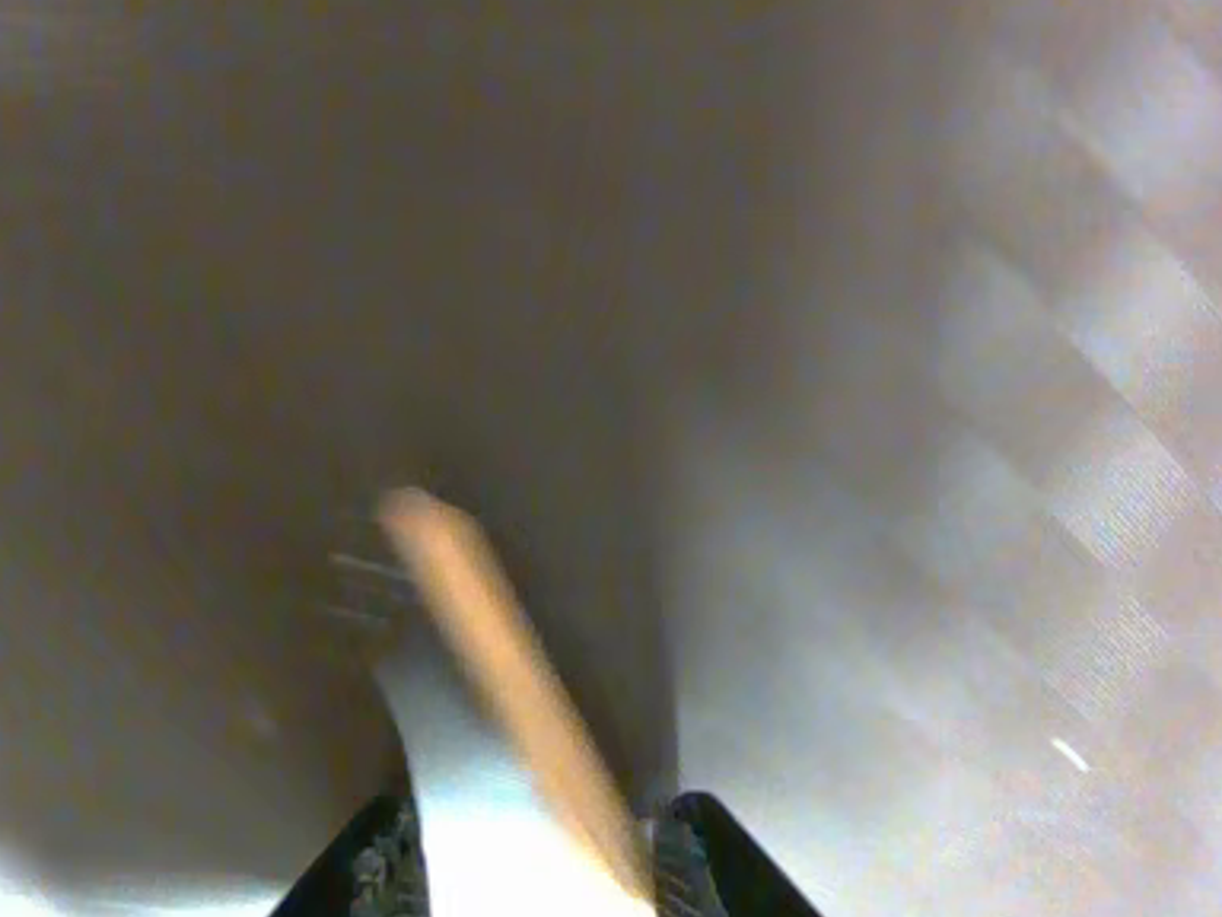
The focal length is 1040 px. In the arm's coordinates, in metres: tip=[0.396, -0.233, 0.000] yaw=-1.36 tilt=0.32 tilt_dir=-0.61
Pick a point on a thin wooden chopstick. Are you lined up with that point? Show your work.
Thin wooden chopstick: at (507, 686)
Where the gripper would land: (521, 824)
Gap right in the picture ≈ -0.001 m
Gap up in the picture ≈ 0.015 m
Picture right, in the arm's axes = (cos(yaw), sin(yaw)) = (cos(-1.36), sin(-1.36)) = (0.209, -0.978)
Picture up, in the arm's axes = (-sin(yaw), cos(yaw)) = (0.978, 0.209)
Move = gap right × picture right + gap up × picture up = -0.001 × (0.209, -0.978) + 0.015 × (0.978, 0.209) = (0.014, 0.004) m
New position = tip + move = (0.396, -0.233) + (0.014, 0.004) = (0.410, -0.229) m
Length of the move = √(0.014² + 0.004²) = 0.015 m
Lined up (within 0.02 m)? 0.015 < 0.02, so yes
